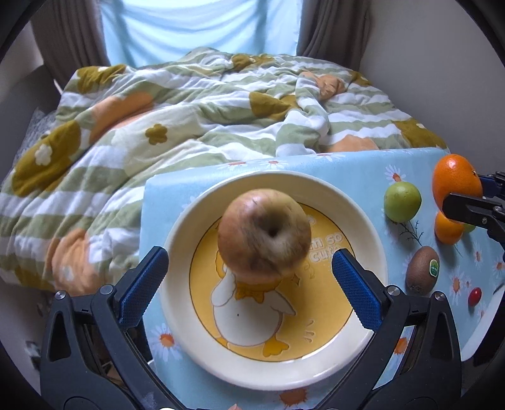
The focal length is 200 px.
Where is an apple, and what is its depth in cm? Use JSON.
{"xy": [264, 235], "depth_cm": 12.5}
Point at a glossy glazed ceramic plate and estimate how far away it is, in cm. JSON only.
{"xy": [357, 221], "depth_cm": 17.1}
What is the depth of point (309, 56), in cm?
104.6
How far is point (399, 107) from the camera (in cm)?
80.9
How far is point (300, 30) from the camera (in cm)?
92.6
